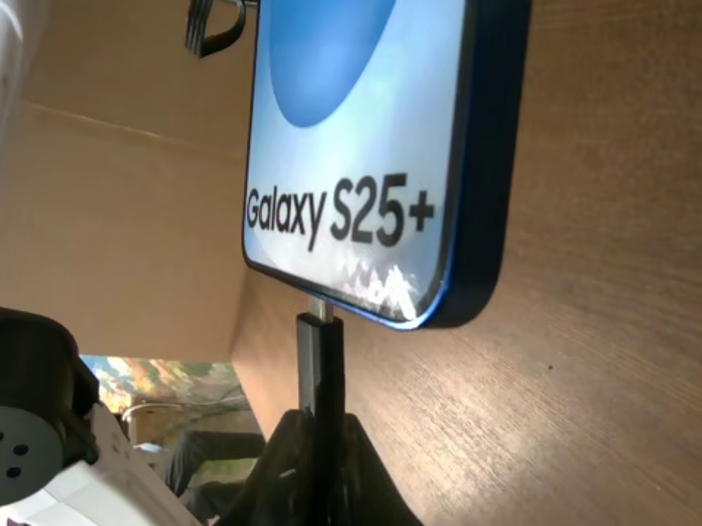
Point (601, 117) appears at a camera distance of 290 millimetres.
Point (56, 284) appears at a camera distance of 723 millimetres.
Point (163, 104) appears at a camera distance of 713 millimetres.
Point (160, 48) appears at a camera distance of 690 millimetres.
